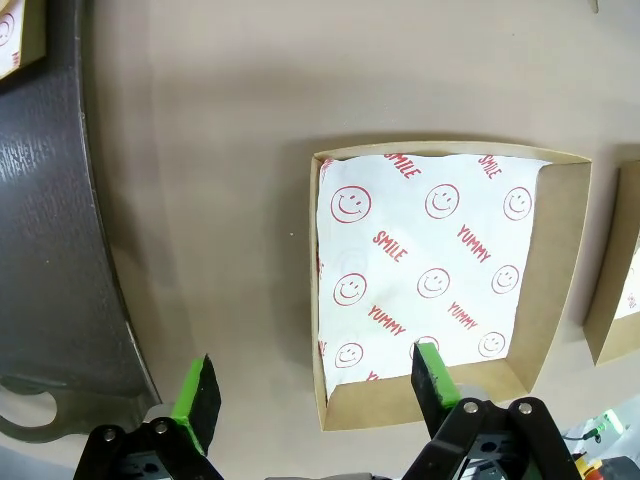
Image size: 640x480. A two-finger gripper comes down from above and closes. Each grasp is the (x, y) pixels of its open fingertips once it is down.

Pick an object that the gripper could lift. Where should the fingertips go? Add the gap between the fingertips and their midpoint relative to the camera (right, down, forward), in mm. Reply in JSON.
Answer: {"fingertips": [[77, 126], [128, 124]], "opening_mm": 27, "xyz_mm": [-93, -51, 130]}

